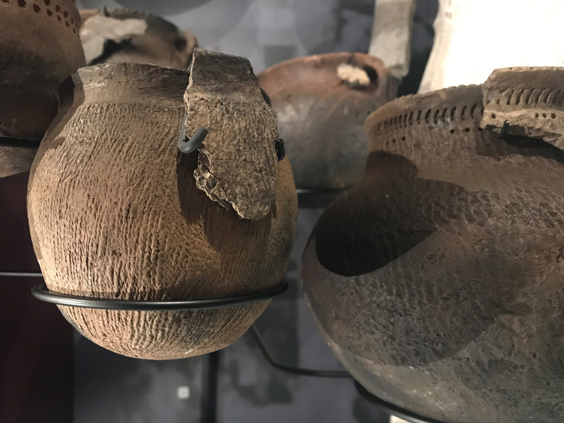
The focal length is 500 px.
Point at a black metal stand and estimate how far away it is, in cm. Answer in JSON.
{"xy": [153, 305], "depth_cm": 38.2}
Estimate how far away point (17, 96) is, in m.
0.456
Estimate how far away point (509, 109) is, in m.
0.470
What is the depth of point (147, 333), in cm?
41.5
